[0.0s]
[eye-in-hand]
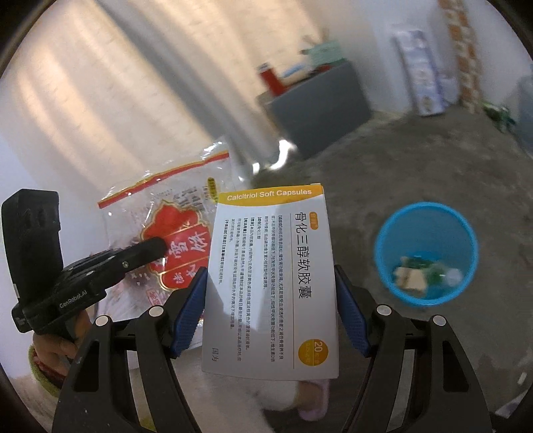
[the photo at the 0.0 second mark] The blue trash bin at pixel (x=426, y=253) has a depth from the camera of 17.1 inches.
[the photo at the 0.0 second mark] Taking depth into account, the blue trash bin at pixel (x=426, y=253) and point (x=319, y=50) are 41.0 inches apart.
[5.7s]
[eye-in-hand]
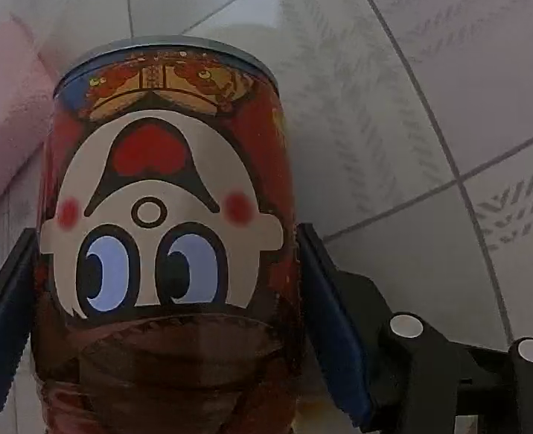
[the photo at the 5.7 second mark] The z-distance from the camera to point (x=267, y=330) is 3.7 inches.
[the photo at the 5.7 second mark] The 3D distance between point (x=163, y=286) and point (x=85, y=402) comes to 1.2 inches.
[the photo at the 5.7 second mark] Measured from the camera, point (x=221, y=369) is 3.5 inches away.
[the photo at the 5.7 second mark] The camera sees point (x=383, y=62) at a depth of 4.7 inches.
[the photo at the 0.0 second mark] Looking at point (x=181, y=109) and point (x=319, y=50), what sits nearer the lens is point (x=319, y=50).
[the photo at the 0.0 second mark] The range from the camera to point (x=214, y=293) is 4.3 inches.
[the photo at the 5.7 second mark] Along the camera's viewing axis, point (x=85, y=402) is 3.3 inches out.
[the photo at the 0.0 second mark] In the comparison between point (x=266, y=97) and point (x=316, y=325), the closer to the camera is point (x=316, y=325).
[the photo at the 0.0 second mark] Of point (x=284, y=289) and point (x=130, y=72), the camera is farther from point (x=130, y=72).
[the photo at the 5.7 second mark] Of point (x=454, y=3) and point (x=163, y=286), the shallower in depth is point (x=163, y=286).
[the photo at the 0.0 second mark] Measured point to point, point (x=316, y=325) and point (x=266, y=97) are 43.4 inches apart.
